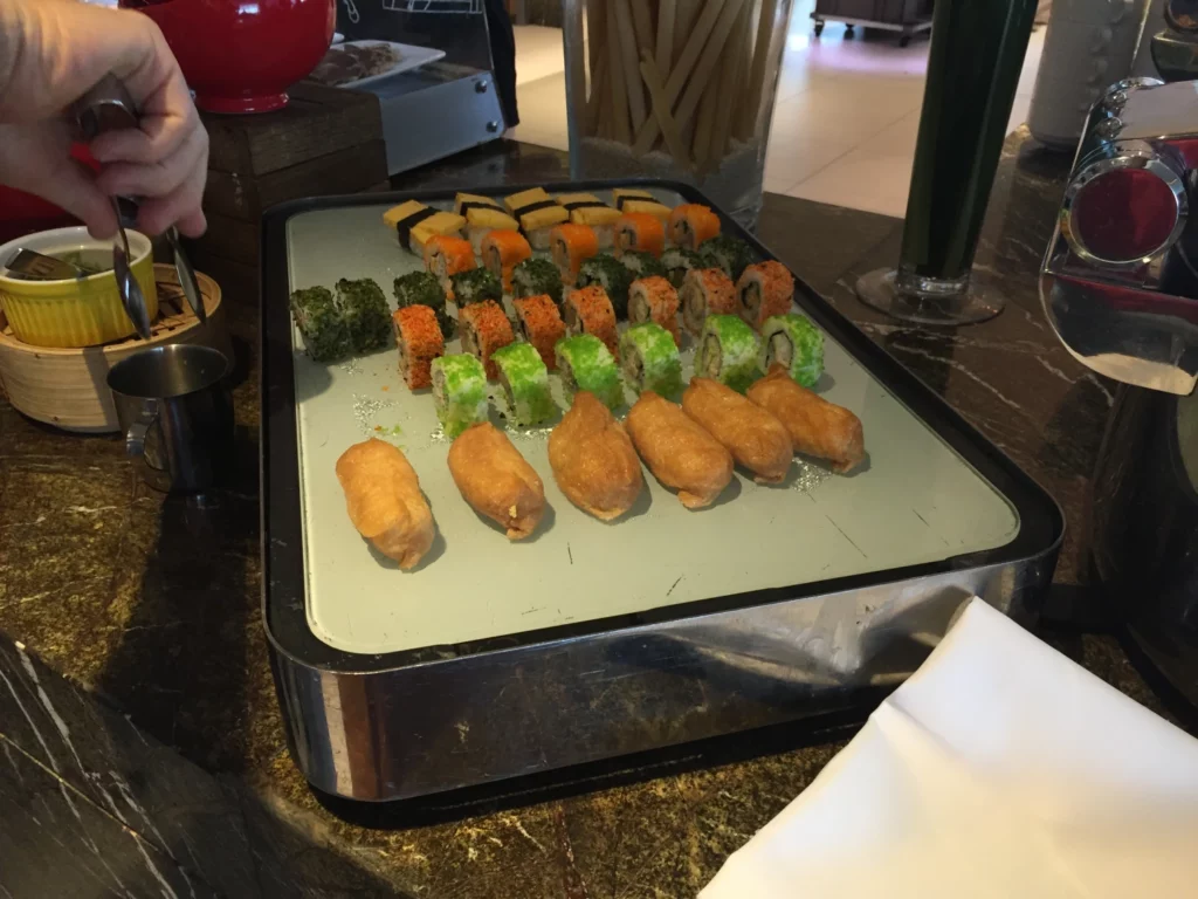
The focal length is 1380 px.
<question>camera to the sushi roll at (x=525, y=384) distance pls
(in cm)</question>
<answer>75.5 cm</answer>
<question>camera to the stainless steel tray at (x=598, y=583) distance pls
(in cm)</question>
<answer>63.7 cm</answer>
<question>camera to the spot at (x=334, y=532) distance pls
(in cm)</question>
<answer>66.4 cm</answer>
<question>camera to the fried tofu pouch at (x=386, y=501) distance pls
(in cm)</question>
<answer>65.0 cm</answer>
<question>camera to the small metal pitcher at (x=177, y=414) distance pls
(in cm)</question>
<answer>73.4 cm</answer>
